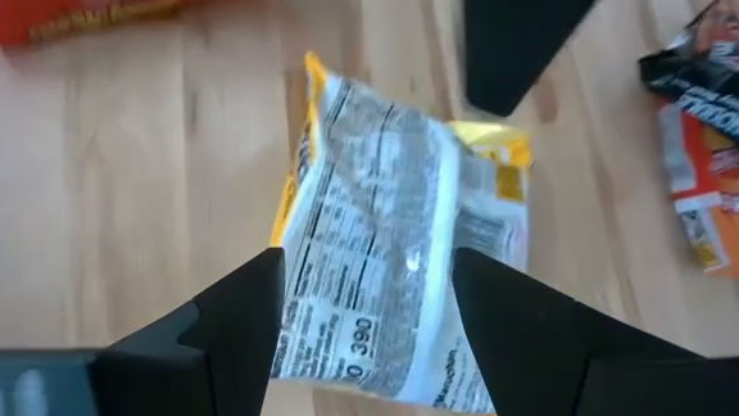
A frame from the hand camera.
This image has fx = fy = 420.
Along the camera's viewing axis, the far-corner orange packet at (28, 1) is 14.8 centimeters out.
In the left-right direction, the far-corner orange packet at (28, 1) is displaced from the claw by 12.2 centimeters to the left.
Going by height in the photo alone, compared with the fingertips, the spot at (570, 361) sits lower.
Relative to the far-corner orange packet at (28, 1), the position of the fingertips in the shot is lower.
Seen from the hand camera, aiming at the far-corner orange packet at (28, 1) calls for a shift up.
